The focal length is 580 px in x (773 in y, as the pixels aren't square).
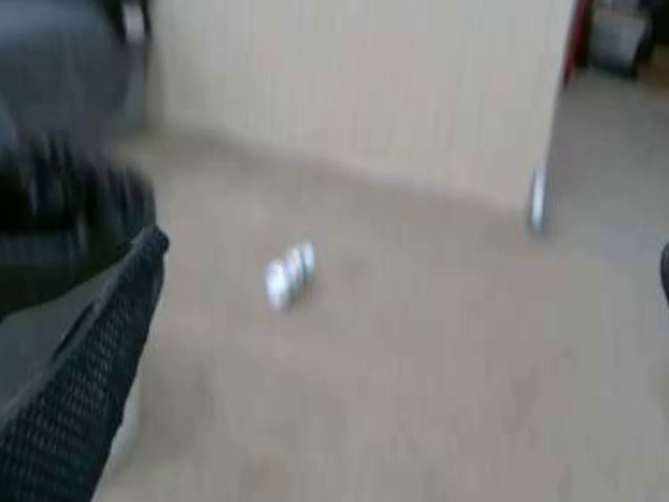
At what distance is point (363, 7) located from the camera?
1.66 m

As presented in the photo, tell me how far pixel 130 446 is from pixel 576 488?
2.033 ft

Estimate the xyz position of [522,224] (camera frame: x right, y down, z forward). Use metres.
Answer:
(0.531, -0.055, 1.629)

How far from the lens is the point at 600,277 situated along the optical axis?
1.41 meters

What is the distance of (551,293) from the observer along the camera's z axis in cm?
130.7

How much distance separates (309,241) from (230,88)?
61.8 centimetres

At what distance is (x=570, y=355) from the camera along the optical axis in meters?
1.11

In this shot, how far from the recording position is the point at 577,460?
0.86 metres

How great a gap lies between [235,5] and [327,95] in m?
0.33

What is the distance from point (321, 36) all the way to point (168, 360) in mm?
987

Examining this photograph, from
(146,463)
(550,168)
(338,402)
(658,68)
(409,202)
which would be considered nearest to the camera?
(146,463)

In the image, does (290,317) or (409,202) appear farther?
(409,202)

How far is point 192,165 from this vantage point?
5.349ft

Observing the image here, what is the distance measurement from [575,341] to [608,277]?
1.136ft

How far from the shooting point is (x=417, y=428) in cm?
88.6

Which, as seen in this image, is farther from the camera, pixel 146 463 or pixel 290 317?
pixel 290 317

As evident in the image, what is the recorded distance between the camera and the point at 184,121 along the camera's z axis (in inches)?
73.10

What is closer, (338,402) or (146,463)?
(146,463)

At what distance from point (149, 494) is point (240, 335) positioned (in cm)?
32.3

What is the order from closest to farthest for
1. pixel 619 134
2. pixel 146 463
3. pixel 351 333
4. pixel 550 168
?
pixel 146 463 < pixel 351 333 < pixel 550 168 < pixel 619 134

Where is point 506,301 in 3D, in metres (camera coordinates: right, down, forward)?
(0.370, 0.081, 1.246)

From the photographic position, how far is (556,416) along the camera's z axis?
946 mm

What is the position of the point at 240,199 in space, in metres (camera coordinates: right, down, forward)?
(-0.232, -0.095, 1.495)
